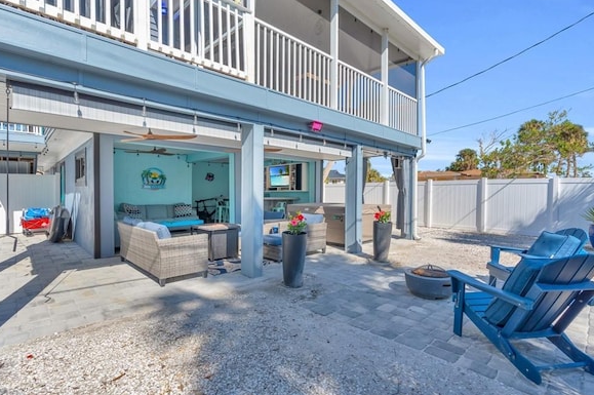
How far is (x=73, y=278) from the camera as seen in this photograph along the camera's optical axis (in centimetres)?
467

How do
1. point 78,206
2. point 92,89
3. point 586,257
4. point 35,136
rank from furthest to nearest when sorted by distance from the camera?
point 35,136
point 78,206
point 92,89
point 586,257

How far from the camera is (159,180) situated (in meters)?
8.33

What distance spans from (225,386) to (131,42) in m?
3.75

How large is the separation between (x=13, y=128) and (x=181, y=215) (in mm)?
6822

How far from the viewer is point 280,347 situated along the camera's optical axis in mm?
2721

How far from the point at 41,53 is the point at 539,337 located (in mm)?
5098

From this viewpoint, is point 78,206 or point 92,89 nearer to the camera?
point 92,89

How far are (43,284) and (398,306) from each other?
4.99 meters

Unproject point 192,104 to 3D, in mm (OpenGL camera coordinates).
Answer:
(-1422, 1264, -4102)

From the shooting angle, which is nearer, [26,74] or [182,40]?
[26,74]

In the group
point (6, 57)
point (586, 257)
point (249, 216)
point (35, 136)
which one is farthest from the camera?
point (35, 136)

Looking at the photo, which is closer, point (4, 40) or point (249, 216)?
point (4, 40)

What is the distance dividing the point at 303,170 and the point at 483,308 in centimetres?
846

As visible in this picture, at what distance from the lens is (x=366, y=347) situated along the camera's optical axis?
2756 millimetres

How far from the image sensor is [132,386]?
83.6 inches

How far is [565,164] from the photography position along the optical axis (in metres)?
14.8

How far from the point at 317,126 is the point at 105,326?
4397mm

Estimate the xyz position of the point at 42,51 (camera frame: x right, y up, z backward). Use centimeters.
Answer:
(-238, 136, -280)

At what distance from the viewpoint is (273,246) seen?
5956 millimetres

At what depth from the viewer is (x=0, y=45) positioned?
8.68 feet

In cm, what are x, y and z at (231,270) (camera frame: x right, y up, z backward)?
(-115, -128, -526)

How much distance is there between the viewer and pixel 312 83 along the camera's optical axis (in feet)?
21.6
